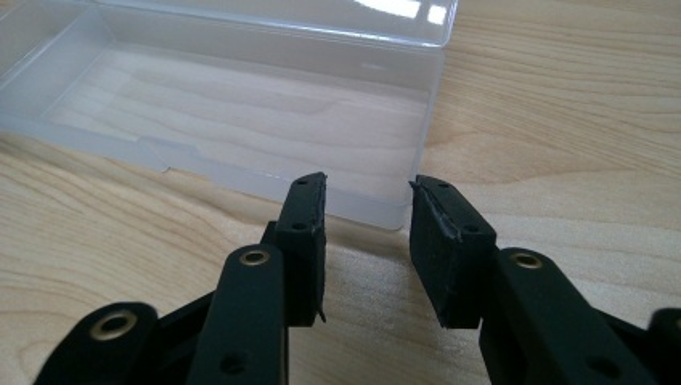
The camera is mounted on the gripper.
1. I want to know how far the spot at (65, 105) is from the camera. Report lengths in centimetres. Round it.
16 centimetres
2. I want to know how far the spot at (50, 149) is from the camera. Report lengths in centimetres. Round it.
15 centimetres
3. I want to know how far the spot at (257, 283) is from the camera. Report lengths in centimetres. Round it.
6 centimetres
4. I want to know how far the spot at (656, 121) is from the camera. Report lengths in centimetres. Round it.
13 centimetres
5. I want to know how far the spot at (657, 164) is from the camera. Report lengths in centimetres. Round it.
13 centimetres
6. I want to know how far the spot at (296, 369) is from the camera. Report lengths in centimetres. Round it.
10 centimetres
